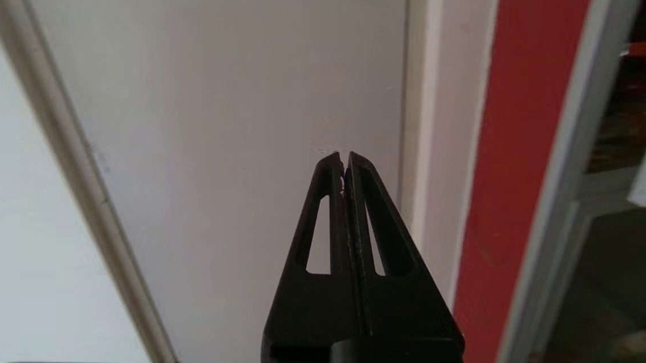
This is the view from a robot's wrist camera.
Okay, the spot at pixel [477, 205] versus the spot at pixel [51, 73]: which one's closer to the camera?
the spot at pixel [51, 73]
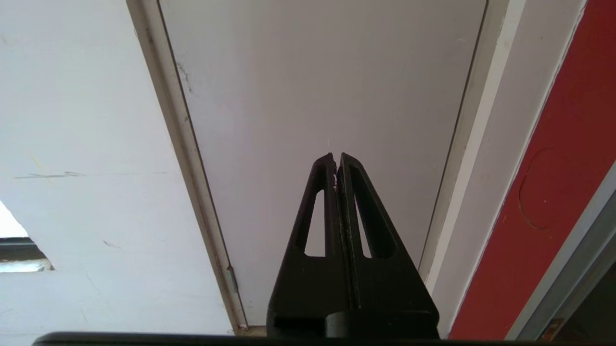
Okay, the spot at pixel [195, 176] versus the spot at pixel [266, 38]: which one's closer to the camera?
the spot at pixel [266, 38]
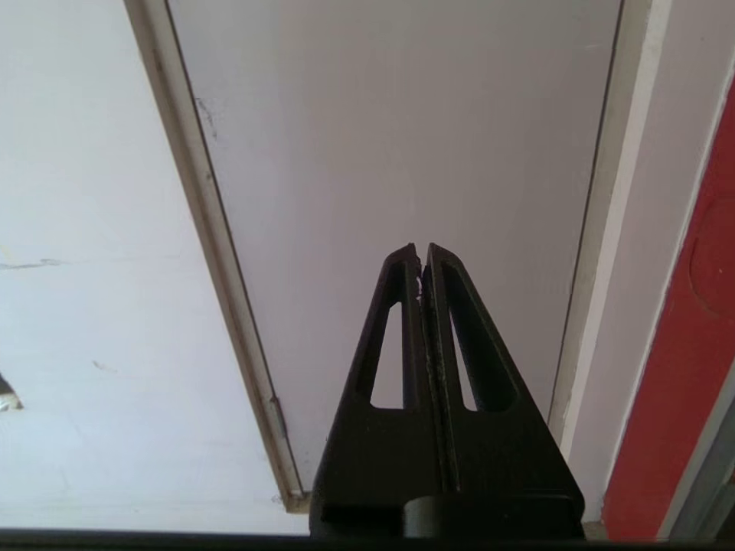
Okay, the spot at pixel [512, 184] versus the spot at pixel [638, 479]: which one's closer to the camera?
the spot at pixel [512, 184]
